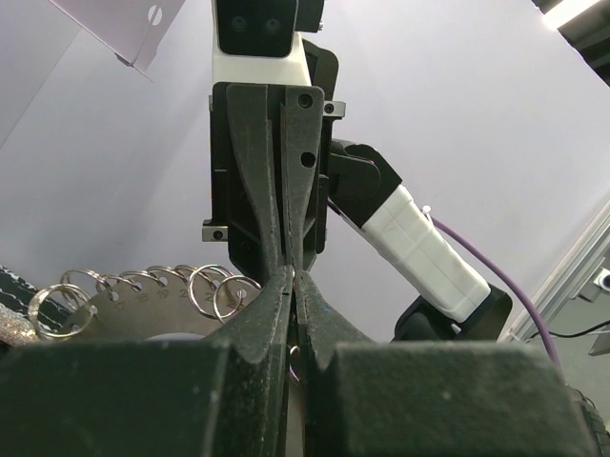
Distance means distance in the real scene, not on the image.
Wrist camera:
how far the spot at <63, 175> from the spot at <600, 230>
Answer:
104.9cm
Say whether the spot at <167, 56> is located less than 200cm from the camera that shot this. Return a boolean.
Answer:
true
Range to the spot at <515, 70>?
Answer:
68.8cm
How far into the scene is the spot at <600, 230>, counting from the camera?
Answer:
70.9cm
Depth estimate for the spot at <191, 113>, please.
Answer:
72.1cm
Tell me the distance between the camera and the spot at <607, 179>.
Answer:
71.4cm
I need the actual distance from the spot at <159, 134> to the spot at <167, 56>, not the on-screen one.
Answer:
14.9cm
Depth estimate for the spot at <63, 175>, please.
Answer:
72.5cm
